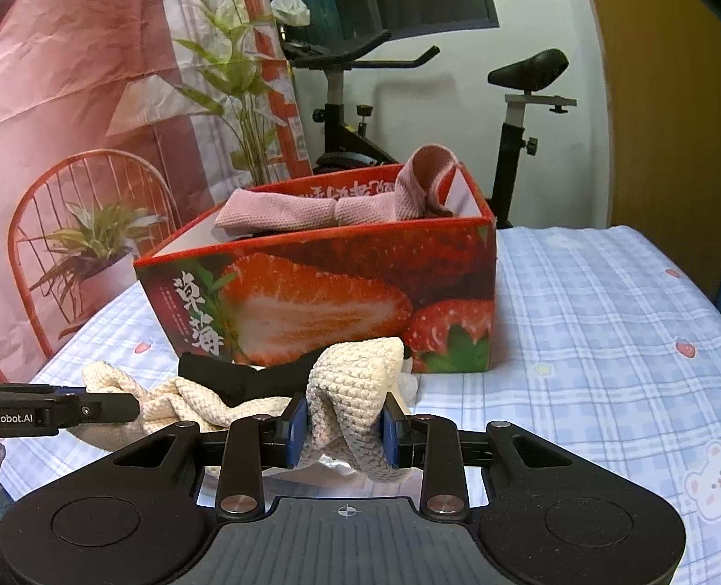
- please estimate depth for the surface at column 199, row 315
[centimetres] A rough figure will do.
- ~29cm
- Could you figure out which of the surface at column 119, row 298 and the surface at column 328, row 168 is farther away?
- the surface at column 328, row 168
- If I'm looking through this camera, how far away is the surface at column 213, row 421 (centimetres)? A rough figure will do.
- ~17cm
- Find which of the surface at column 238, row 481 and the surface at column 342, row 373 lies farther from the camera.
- the surface at column 342, row 373
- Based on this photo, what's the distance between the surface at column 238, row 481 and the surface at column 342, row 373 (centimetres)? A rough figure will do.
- ~6cm
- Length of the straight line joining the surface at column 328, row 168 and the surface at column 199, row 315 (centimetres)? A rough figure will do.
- ~100cm
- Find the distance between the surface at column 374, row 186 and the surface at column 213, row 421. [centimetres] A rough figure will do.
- ~34cm
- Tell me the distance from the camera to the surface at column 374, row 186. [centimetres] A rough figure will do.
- ~43cm
